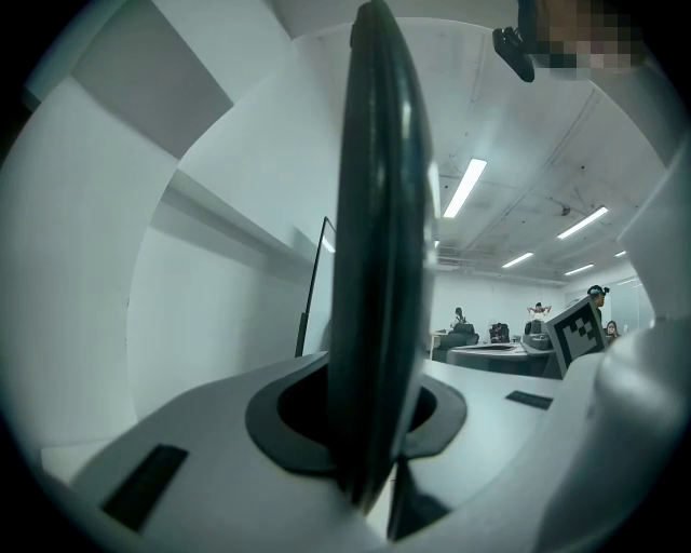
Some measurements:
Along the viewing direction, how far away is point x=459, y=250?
444.0 cm

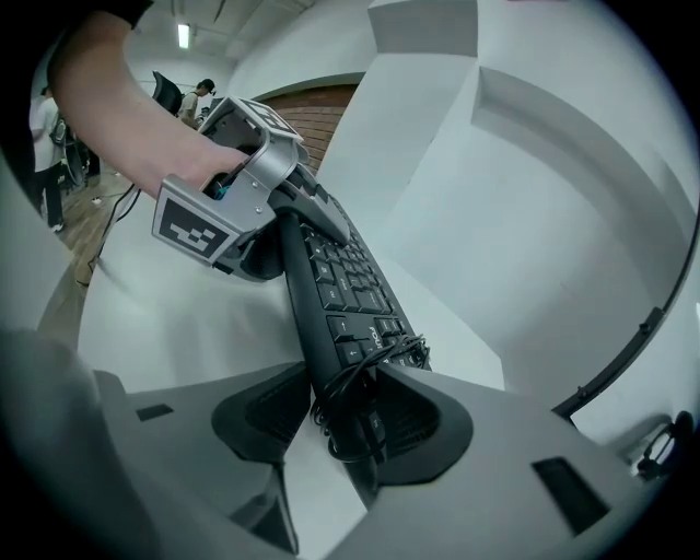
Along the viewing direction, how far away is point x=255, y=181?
9.8 cm

